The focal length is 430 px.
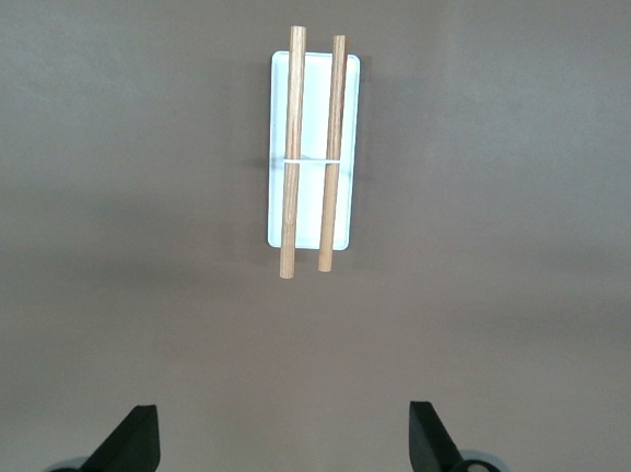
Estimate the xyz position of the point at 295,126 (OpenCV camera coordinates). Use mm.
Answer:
(-19, -105, 408)

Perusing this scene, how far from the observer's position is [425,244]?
22.23 inches

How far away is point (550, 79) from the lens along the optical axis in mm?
524

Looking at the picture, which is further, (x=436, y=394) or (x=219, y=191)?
(x=436, y=394)

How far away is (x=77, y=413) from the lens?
2.004 feet

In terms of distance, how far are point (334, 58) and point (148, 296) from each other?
0.389 meters

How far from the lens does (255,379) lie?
0.603 metres

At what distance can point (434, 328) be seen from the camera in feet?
1.935

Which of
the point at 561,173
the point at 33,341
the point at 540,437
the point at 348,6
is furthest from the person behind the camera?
the point at 540,437

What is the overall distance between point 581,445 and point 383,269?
0.420 m

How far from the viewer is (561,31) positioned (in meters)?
0.513

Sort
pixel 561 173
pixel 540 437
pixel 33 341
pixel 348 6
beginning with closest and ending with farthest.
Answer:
pixel 348 6 < pixel 561 173 < pixel 33 341 < pixel 540 437

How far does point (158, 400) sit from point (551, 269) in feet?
1.924

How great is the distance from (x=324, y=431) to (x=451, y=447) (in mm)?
559

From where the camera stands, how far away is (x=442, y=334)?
0.592 metres

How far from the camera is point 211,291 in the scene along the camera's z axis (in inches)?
22.63

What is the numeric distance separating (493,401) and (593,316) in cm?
18.5

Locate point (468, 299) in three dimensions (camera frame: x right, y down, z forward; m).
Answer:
(0.211, 0.088, 0.581)

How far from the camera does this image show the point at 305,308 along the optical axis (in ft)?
1.909

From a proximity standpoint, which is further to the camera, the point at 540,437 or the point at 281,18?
the point at 540,437

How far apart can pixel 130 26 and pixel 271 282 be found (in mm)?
357

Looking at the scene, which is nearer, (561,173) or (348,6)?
(348,6)

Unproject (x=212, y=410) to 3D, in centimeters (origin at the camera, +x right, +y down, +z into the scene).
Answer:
(-15.1, 25.7, 61.3)
